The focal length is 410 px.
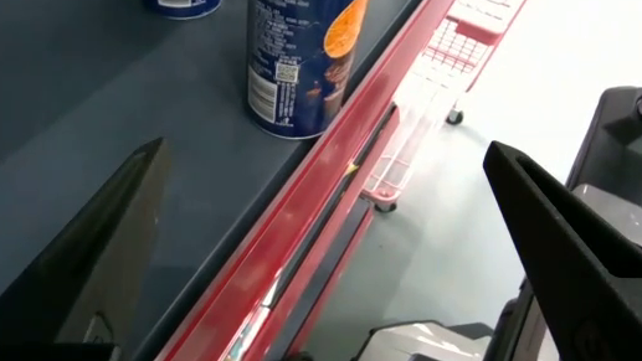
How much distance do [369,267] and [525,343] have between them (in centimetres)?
88.7

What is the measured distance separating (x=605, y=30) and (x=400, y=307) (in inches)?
64.50

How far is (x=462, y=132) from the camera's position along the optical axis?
64.24 inches

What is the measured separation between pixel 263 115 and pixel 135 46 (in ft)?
0.403

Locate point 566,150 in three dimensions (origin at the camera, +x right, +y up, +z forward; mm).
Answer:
(942, 116, 1613)

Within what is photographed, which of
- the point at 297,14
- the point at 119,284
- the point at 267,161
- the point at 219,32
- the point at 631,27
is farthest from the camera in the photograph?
the point at 631,27

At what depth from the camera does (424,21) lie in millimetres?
376

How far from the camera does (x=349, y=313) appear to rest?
3.762 feet

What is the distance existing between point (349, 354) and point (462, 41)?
0.814 metres

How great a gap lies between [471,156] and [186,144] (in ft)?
4.803

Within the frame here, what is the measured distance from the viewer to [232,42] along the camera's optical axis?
0.309m

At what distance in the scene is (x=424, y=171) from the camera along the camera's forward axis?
1.482 meters

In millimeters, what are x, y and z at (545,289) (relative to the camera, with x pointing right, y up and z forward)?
(54, -26, 102)

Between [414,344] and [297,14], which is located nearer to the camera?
[297,14]

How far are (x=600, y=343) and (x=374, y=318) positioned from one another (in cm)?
113.8

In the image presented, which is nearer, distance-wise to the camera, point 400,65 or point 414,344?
point 400,65

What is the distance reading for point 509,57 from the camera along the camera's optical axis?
187.0 centimetres

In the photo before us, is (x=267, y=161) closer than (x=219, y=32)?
Yes

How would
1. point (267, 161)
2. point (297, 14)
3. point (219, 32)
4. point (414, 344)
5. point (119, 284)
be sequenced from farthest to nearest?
point (414, 344) > point (219, 32) > point (267, 161) > point (297, 14) > point (119, 284)

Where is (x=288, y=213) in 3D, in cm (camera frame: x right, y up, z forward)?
(-2.0, -2.0, 24.1)

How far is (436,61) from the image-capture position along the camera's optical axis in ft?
2.721

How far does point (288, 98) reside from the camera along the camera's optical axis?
0.789 feet

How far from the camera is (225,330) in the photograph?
0.681ft
